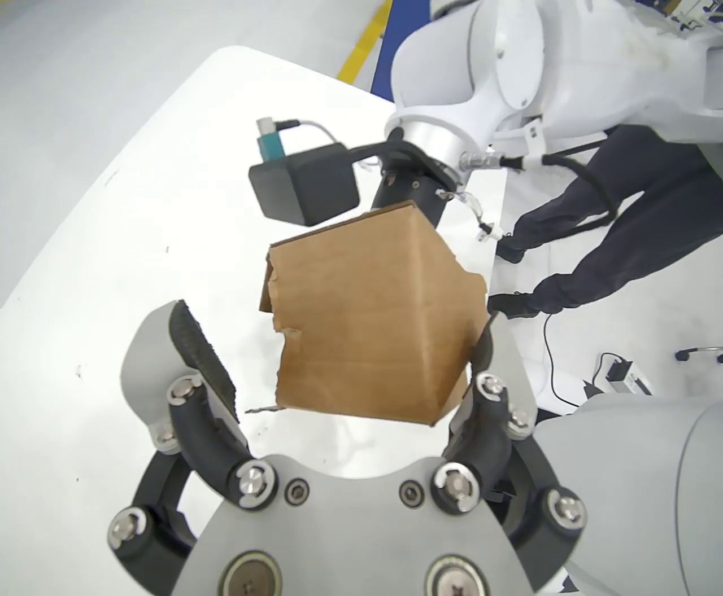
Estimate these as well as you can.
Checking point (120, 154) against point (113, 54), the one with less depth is point (120, 154).
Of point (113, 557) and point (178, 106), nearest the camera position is point (113, 557).
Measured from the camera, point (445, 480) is 5.8 centimeters away.
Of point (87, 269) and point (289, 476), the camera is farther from point (87, 269).
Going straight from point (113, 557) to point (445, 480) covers 39.0 centimeters.
